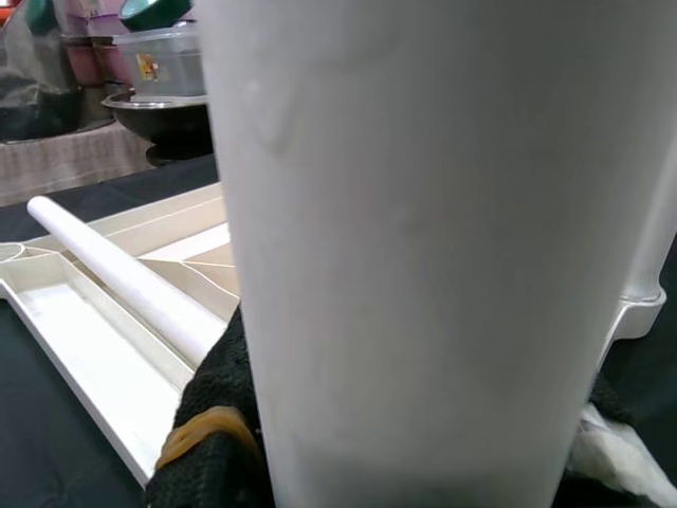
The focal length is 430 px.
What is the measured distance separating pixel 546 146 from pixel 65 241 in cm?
45.3

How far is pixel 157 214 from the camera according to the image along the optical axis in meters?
0.502

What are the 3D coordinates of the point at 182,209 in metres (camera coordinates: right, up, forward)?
(-0.193, 0.050, 0.519)

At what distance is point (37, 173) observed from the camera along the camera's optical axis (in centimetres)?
102.9

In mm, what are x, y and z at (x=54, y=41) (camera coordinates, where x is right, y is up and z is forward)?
(-686, 500, 1014)

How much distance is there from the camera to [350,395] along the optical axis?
5.7 cm

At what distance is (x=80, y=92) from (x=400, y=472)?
130.3 centimetres

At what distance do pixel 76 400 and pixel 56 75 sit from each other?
1046mm

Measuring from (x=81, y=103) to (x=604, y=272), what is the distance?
4.314 feet

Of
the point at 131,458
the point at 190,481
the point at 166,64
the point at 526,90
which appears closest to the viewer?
the point at 526,90

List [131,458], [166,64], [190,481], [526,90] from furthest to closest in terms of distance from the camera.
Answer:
[166,64]
[131,458]
[190,481]
[526,90]

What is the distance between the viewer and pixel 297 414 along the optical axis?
6.2 centimetres

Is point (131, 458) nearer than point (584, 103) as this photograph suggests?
No

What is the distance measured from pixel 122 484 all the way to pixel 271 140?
26.1cm

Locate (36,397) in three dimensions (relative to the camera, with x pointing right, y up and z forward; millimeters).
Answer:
(-210, -102, 292)

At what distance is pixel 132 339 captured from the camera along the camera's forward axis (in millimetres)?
305

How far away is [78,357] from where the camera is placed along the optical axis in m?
0.294

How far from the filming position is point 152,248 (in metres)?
0.469

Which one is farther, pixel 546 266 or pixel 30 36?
pixel 30 36

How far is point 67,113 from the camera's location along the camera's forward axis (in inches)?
42.00

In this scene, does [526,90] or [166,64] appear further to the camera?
[166,64]

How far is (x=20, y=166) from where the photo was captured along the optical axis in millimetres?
1005

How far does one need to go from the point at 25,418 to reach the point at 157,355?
92mm
